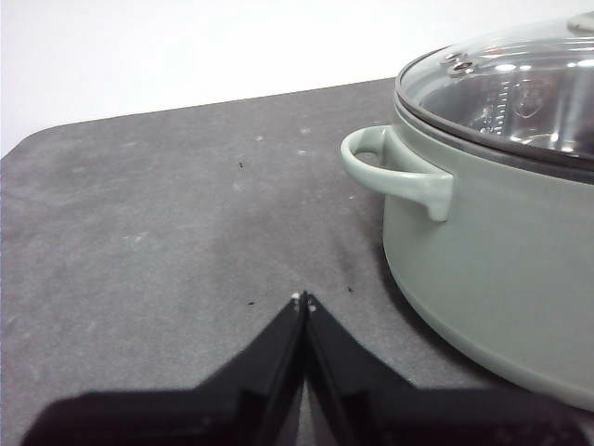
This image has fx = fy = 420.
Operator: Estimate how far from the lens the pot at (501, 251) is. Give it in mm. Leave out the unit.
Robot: 186
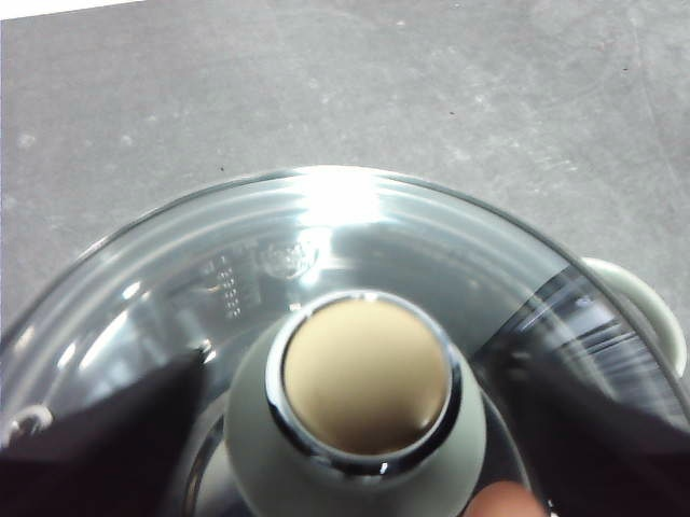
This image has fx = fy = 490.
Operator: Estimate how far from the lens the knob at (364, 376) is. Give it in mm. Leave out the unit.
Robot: 108
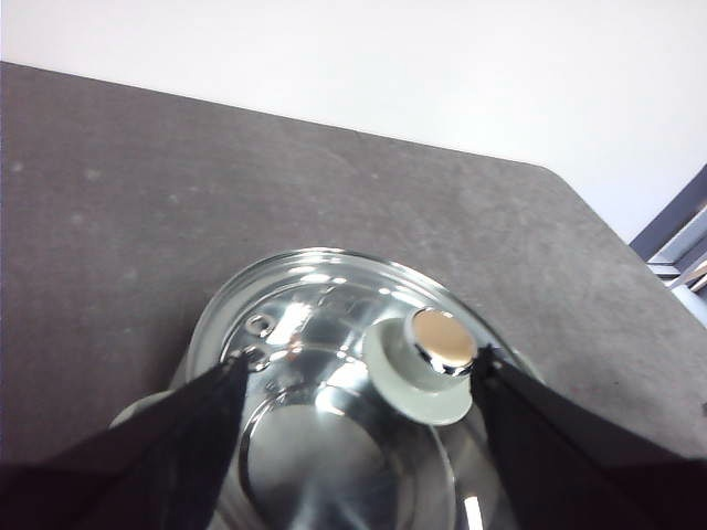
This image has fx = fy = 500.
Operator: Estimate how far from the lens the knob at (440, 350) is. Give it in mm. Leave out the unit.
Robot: 255
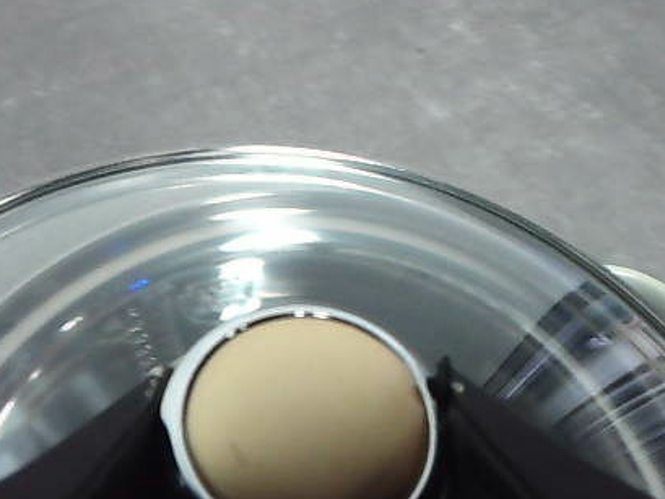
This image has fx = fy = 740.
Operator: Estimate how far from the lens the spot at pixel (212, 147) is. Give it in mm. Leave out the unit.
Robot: 453
